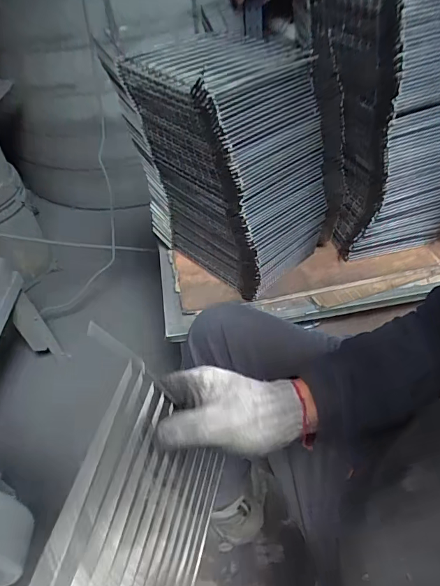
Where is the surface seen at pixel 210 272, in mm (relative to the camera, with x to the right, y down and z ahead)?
(-18, -39, 788)

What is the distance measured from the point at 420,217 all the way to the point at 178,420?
62.7cm

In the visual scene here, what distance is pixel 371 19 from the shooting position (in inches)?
24.58

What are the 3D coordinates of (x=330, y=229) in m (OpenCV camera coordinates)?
(0.215, -0.123, 0.802)

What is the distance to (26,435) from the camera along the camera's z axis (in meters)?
1.194

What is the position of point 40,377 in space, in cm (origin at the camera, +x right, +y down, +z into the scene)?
(-53.5, 25.1, 123.1)

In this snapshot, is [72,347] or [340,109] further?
[72,347]

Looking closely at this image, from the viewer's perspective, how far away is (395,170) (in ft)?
2.193

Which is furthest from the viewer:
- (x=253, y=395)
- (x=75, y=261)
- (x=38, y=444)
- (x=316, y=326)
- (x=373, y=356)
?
(x=75, y=261)

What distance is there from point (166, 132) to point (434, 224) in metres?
0.526

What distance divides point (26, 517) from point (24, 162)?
155.0 cm

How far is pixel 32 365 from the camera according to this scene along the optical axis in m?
1.221

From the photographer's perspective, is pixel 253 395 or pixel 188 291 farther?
pixel 188 291

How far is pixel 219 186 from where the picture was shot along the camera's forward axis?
0.602 meters

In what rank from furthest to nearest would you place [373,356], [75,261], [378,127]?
[75,261] > [378,127] > [373,356]

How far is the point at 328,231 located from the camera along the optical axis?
0.802 meters

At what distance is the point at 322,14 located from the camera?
71.9 cm

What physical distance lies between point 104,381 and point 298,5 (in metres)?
1.103

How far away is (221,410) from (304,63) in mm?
514

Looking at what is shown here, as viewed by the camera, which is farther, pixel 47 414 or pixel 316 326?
pixel 47 414

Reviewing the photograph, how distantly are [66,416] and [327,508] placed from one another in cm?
99.2

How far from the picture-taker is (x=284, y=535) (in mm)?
882

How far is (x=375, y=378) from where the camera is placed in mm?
442
